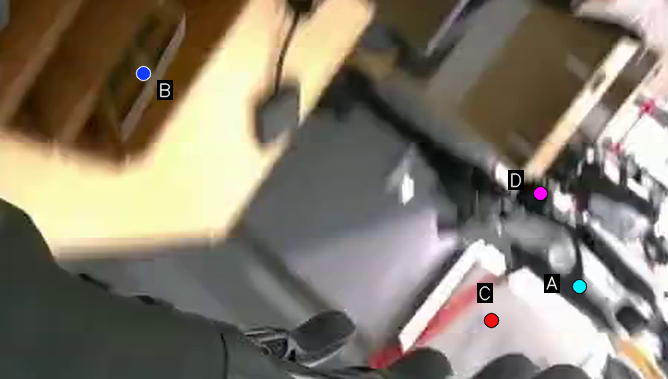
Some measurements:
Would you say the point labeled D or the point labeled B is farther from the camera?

point labeled D

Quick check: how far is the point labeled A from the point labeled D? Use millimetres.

383

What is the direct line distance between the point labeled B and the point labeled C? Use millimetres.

7664

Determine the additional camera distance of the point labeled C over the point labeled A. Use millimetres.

5640

